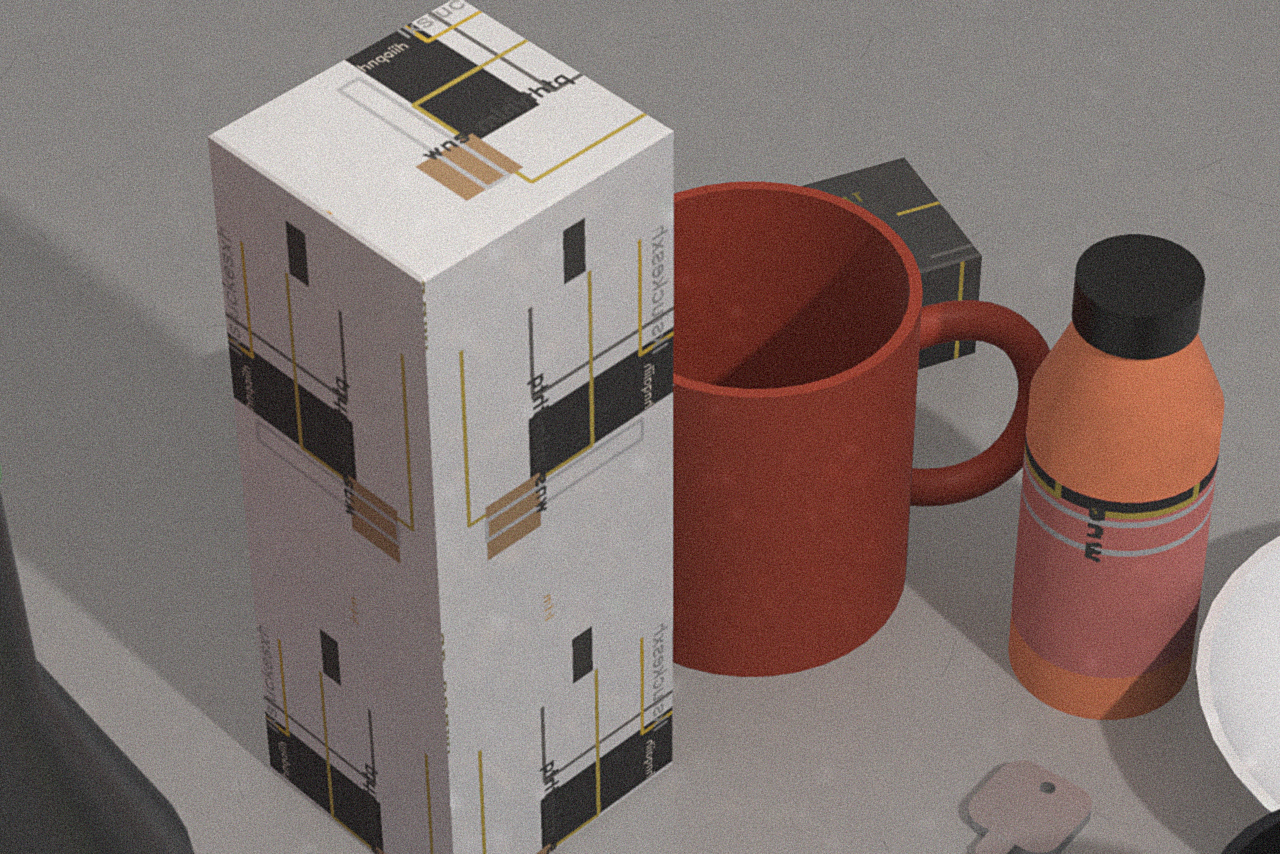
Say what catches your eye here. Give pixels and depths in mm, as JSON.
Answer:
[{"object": "mug", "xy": [813, 454], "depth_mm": 928}, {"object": "box", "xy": [455, 435], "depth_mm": 819}]

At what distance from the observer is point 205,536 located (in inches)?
39.96

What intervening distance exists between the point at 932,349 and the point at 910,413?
4.23 inches

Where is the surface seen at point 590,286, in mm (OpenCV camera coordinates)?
(-11, -30, 828)

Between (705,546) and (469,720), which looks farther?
(705,546)

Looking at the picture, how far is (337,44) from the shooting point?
117.5 centimetres

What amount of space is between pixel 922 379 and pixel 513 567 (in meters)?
0.23

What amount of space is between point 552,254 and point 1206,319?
0.32 meters

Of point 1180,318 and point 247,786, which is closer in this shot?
point 1180,318

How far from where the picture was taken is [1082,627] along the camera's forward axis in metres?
0.94

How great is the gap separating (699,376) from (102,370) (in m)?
0.17

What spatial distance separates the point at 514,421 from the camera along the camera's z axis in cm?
83.2

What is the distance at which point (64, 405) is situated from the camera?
1.05 metres

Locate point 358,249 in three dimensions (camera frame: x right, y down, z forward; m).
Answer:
(-0.058, -0.036, 0.797)

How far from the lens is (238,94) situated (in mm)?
1156

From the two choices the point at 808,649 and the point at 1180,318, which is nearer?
the point at 1180,318

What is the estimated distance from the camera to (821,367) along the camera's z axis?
100.4cm

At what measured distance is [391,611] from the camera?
86.4cm
